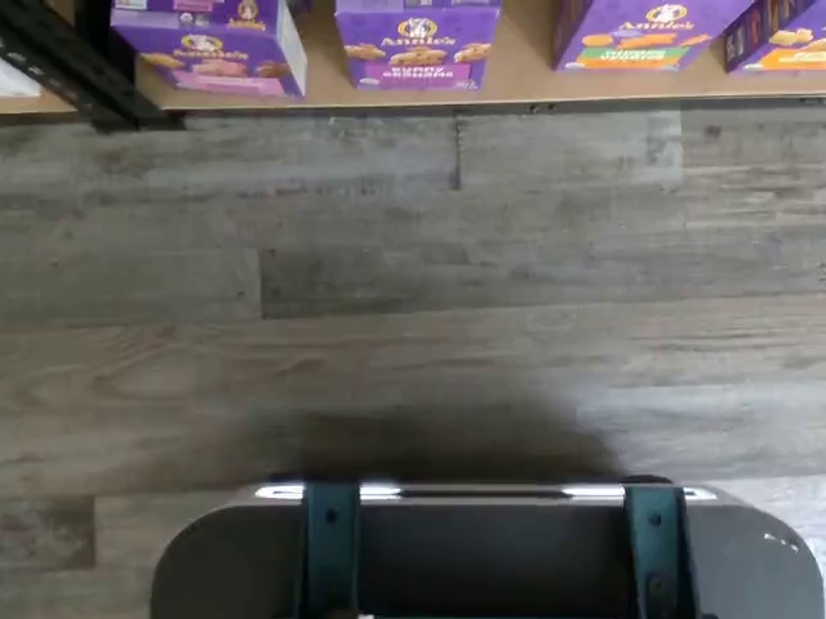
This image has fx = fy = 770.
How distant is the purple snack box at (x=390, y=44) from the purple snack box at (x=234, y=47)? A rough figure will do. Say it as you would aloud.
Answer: Fourteen centimetres.
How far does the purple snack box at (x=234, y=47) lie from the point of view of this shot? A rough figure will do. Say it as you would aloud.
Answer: Sixty-nine centimetres.
